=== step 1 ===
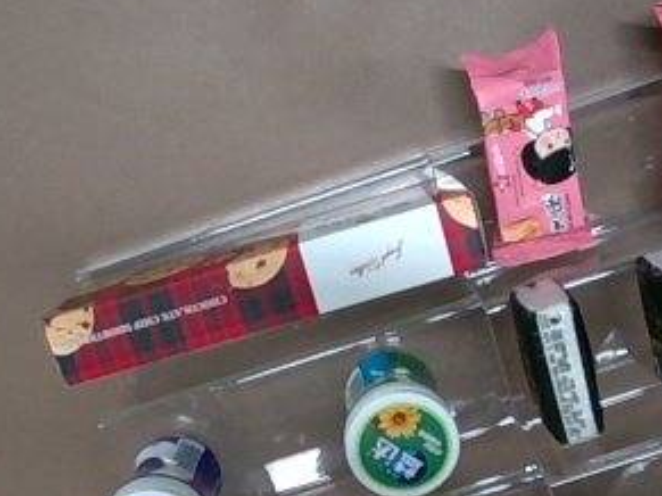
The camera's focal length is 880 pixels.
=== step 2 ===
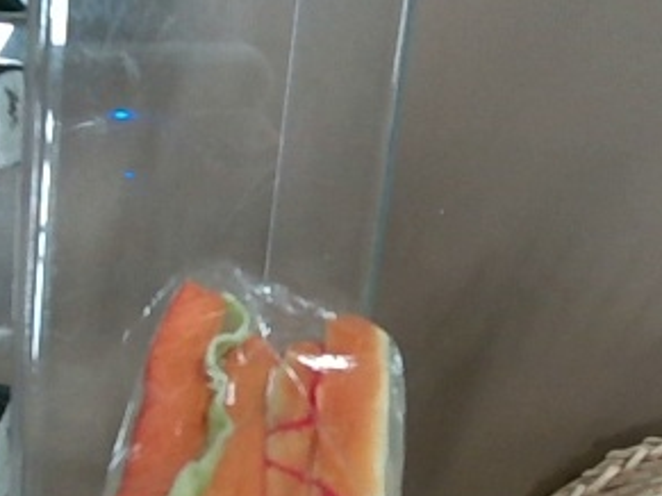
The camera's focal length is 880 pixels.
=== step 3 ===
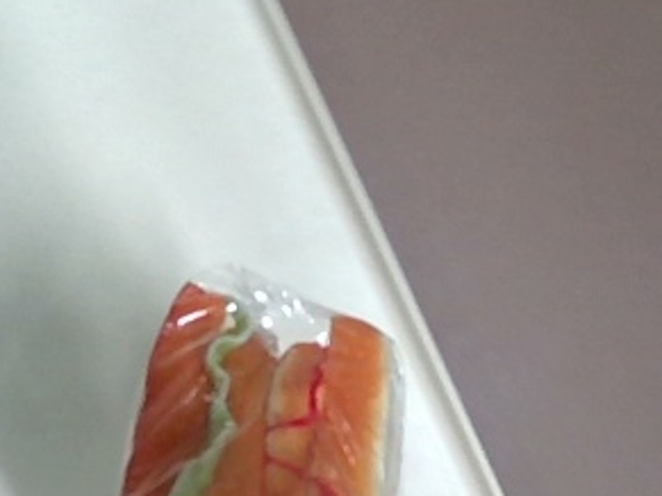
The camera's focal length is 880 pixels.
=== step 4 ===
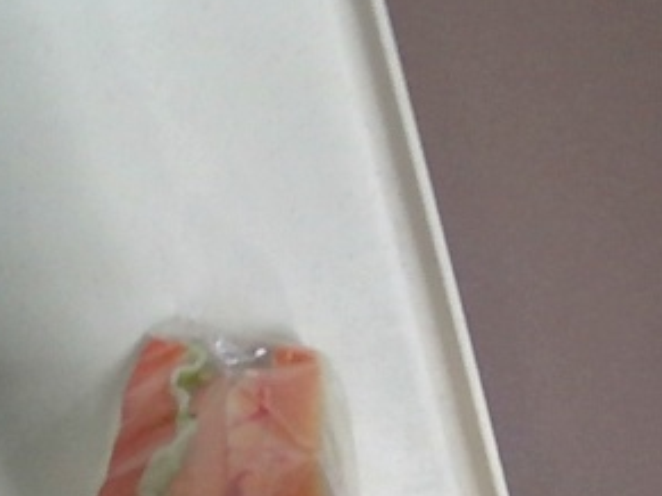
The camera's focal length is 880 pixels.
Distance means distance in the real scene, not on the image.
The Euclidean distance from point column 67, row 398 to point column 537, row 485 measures 13.4 cm.
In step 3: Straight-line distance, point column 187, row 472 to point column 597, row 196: 26.7 cm.
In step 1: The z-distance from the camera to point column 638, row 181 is 56.5 cm.
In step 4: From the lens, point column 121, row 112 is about 22.9 cm away.
